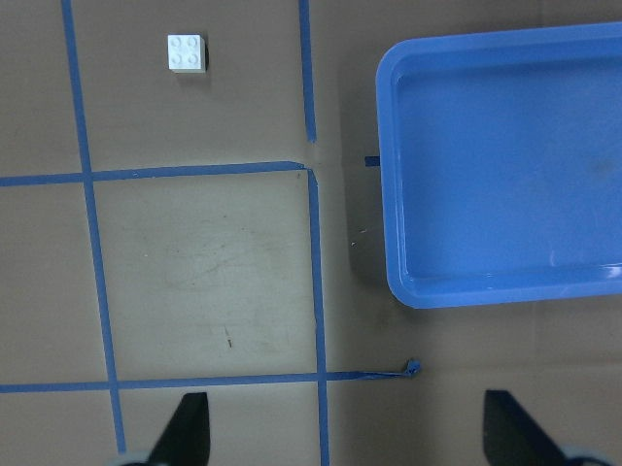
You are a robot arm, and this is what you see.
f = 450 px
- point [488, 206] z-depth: 479 mm
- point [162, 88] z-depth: 470 mm
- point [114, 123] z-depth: 476 mm
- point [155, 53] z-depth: 465 mm
